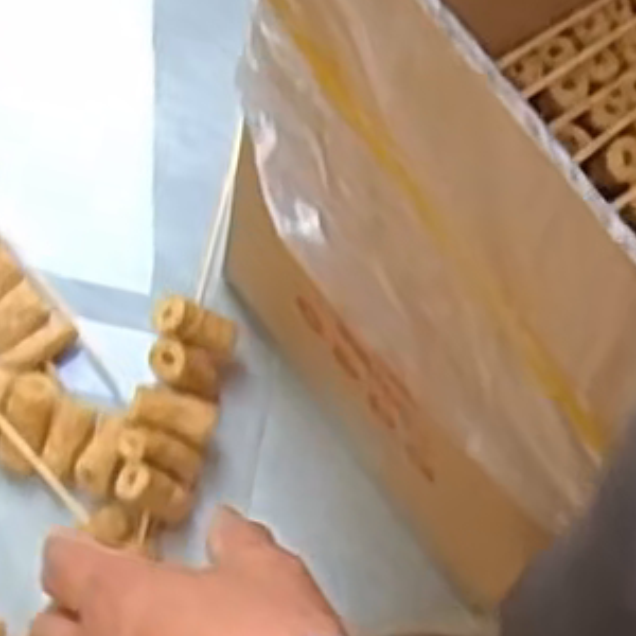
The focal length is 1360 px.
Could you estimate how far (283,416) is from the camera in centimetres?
62.6

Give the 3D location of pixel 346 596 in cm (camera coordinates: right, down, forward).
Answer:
(1.2, 11.9, 59.4)

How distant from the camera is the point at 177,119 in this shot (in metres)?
0.672

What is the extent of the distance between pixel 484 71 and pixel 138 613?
0.641ft

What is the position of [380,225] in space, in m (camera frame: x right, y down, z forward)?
(0.018, -0.027, 0.399)

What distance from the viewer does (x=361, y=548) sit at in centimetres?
61.0

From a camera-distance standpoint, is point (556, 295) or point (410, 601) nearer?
point (556, 295)

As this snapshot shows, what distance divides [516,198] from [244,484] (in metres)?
0.309

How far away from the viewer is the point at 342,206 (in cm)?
39.7

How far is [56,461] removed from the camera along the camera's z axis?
1.914 ft

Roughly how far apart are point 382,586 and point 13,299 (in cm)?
20.7

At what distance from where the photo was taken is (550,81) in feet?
1.982

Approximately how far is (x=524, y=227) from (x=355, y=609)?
0.300m

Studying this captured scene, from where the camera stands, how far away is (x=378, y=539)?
61.4 cm

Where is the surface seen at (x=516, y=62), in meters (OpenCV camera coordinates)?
(0.087, -0.114, 0.612)

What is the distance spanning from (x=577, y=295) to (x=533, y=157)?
0.037 m

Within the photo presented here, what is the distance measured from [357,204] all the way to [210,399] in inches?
9.13

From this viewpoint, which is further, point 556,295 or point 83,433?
point 83,433

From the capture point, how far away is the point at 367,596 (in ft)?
1.962

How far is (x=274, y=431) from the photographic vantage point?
623mm
